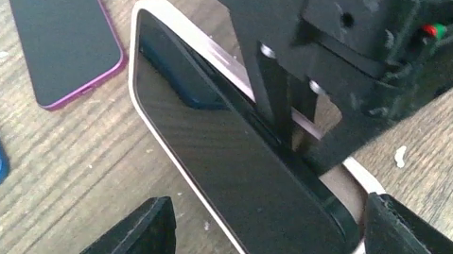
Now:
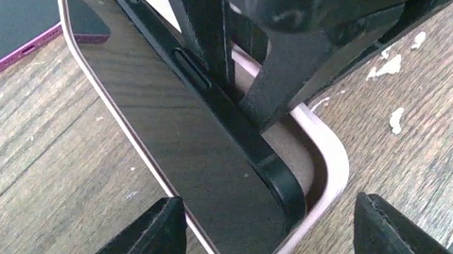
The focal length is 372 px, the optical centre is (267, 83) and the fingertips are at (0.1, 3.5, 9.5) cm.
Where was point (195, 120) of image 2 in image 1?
[261, 165]
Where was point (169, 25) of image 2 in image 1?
[242, 94]
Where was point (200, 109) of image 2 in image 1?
[268, 158]
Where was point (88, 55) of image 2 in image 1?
[147, 102]
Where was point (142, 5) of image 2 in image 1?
[219, 77]
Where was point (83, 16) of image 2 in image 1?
[151, 74]
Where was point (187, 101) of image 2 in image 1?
[253, 149]
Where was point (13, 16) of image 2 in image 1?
[73, 61]
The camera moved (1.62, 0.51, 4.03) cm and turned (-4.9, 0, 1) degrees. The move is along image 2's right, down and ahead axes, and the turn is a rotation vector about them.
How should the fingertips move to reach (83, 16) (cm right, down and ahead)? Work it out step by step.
Same point in image 1: (151, 74)
Lens distortion: small
Without the rotation = (151, 74) rotated by (4.9, 0, -1) degrees = (150, 44)
Disparity in x = 150 − 83 = 67 px
Pixels from centre = 150 − 267 = -117 px
Depth = (focal length × move right − pixels from centre × move ahead) ÷ disparity = (372 × 1.62 − (-117) × 4.03) ÷ 67 = (602.64 − (-471.51)) ÷ 67 = 1074.15 ÷ 67 = 16.0 cm
Right of the camera = (x − centre x) × depth ÷ focal length = (83 − 267) × 16.0 ÷ 372 = -7.9 cm
Down from the camera = (y − centre y) × depth ÷ focal length = (16 − 83) × 16.0 ÷ 372 = -2.9 cm
From the fingertips = (right, down, depth) − fingertips = (-7.9, -2.9, 16.0) − (0.1, 3.5, 9.5) = (-8.0, -6.4, 6.5) cm
Between the fingers? no
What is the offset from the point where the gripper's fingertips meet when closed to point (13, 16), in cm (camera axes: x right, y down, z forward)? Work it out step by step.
Same point in image 1: (73, 61)
Lens distortion: small
Without the rotation = (73, 61) rotated by (4.9, 0, -1) degrees = (71, 32)
Disparity in x = 71 − 13 = 58 px
Pixels from centre = 71 − 267 = -196 px
Depth = (focal length × move right − pixels from centre × move ahead) ÷ disparity = (372 × 1.62 − (-196) × 4.03) ÷ 58 = (602.64 − (-789.88)) ÷ 58 = 1392.52 ÷ 58 = 24.0 cm
Right of the camera ≈ -16.6 cm
Down from the camera ≈ -4.4 cm
From the fingertips = (right, down, depth) − fingertips = (-16.6, -4.4, 24.0) − (0.1, 3.5, 9.5) = (-16.7, -7.9, 14.5) cm
Between the fingers? no
